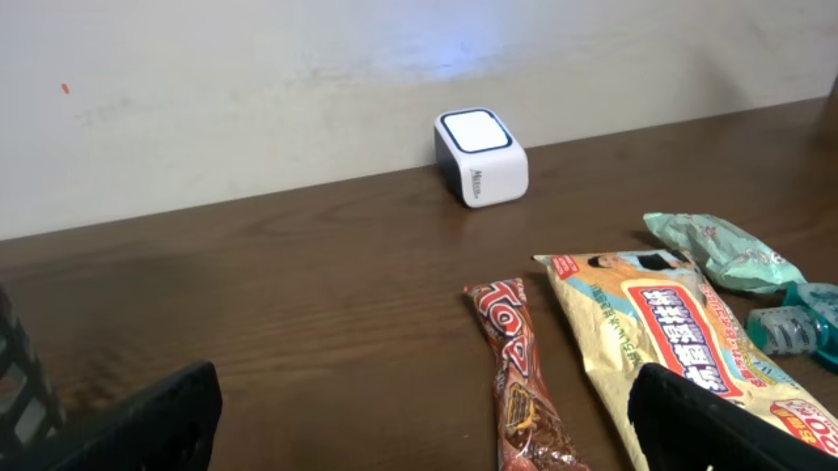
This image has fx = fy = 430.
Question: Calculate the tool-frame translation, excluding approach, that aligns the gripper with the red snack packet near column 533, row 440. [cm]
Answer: 6.3 cm to the right and 13.4 cm down

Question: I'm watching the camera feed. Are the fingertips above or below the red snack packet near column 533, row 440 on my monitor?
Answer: above

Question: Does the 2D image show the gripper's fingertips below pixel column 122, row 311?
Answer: yes

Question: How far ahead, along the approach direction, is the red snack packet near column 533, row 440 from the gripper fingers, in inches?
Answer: roughly 3.6 in

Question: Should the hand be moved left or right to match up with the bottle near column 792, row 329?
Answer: right

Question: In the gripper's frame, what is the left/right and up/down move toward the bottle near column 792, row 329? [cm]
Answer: 25.3 cm to the right and 11.1 cm down

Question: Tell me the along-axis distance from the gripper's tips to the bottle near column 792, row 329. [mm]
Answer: roughly 160 mm

